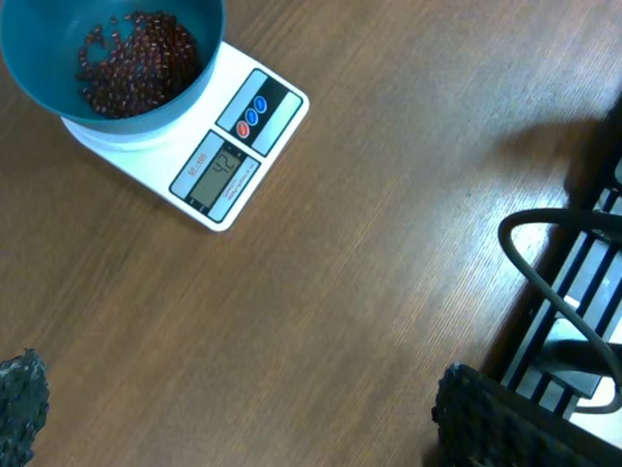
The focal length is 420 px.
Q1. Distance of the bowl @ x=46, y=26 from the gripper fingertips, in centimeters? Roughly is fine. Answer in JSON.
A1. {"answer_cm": 37}

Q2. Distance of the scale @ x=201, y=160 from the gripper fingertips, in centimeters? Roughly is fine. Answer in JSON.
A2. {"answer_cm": 30}

